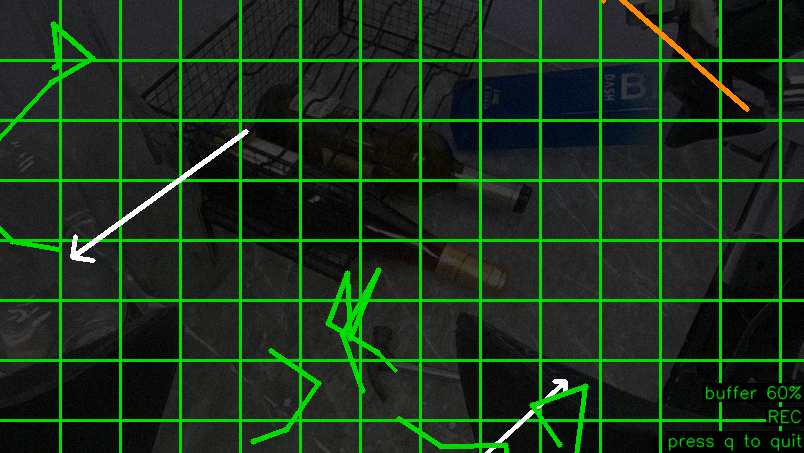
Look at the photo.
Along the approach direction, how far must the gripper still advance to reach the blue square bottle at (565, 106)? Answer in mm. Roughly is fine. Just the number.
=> 340
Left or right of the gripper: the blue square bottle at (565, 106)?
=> right
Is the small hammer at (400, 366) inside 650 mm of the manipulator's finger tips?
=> yes
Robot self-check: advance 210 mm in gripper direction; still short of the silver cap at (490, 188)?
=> yes
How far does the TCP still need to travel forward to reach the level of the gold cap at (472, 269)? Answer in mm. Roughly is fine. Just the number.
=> 187
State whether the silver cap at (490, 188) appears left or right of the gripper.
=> right
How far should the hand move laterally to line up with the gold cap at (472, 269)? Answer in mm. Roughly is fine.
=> right: 126
